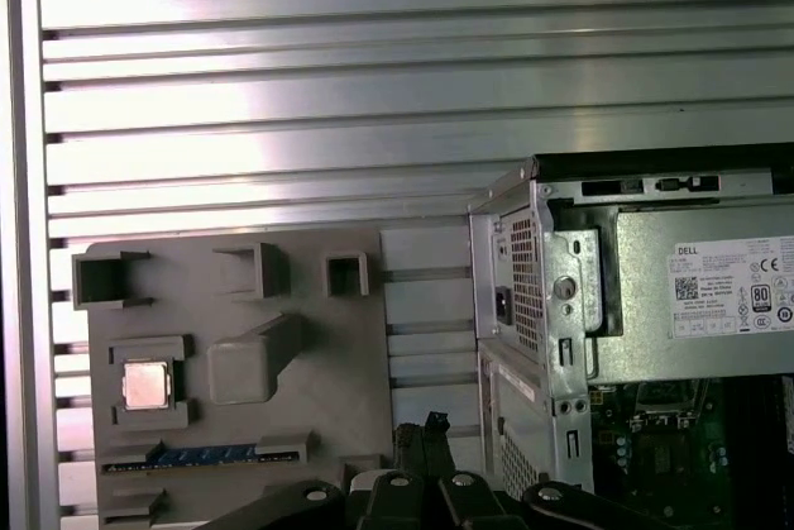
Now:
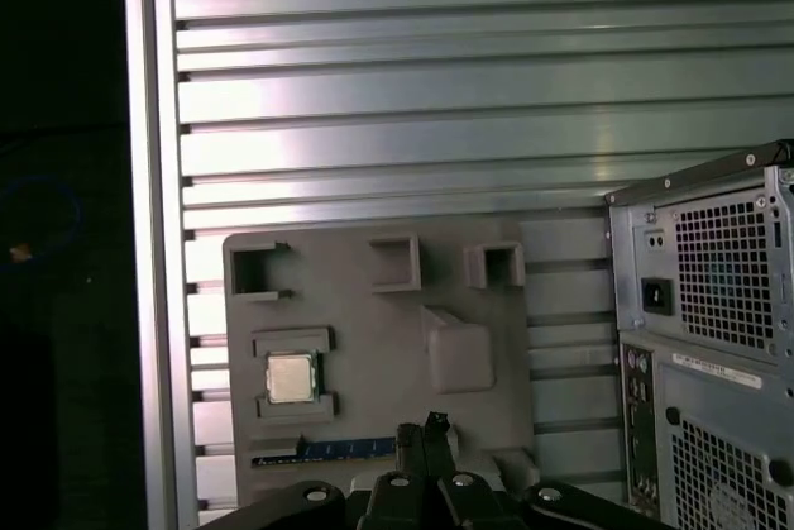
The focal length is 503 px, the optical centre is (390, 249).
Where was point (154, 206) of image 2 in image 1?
[22, 215]
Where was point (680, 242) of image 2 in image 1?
[513, 252]
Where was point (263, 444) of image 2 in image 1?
[120, 451]
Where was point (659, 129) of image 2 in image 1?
[524, 138]
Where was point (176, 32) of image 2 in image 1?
[43, 42]
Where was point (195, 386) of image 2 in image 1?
[59, 393]
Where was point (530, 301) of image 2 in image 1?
[391, 309]
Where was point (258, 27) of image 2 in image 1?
[132, 37]
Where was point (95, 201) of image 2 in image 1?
hidden
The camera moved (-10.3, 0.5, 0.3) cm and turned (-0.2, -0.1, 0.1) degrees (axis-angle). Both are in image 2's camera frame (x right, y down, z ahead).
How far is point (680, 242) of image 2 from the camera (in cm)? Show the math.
Same point in image 1: (513, 252)
Lens distortion: small
Corrected for the turn = (513, 252) rotated by (0.2, 0.1, -0.1) degrees = (514, 250)
Shift in x = 514 − 680 = -166 px
Pixels from centre = 514 − 390 = 124 px
Depth = (focal length × move right − pixels from centre × move ahead) / shift = (503 × (-10.3) − 124 × 0.3) / (-166) = (-5180.9 − 37.2) / (-166) = -5218.1 / (-166) = 31.4 cm
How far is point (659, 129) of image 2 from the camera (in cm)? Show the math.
Same point in image 1: (524, 138)
Lens distortion: small
Corrected for the turn = (524, 138) rotated by (0.2, 0.1, -0.1) degrees = (525, 136)
Shift in x = 525 − 659 = -134 px
Pixels from centre = 525 − 390 = 135 px
Depth = (focal length × move right − pixels from centre × move ahead) / shift = (503 × (-10.3) − 135 × 0.3) / (-134) = (-5180.9 − 40.5) / (-134) = -5221.4 / (-134) = 39.0 cm
